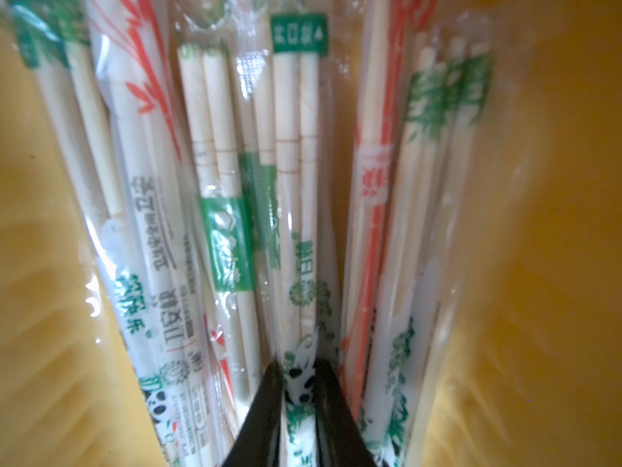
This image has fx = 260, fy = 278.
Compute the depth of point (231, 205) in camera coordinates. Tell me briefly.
Looks like 6.7 centimeters.
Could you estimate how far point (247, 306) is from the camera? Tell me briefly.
The depth is 7.7 centimeters.
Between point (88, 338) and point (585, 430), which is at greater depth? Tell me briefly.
Point (88, 338), I'd say.
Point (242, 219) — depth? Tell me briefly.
I'd estimate 6.9 centimeters.
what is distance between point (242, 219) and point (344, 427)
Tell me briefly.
About 5.4 centimeters.
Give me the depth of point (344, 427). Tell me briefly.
The depth is 6.3 centimeters.
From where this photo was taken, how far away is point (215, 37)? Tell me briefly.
5.9 centimeters or so.
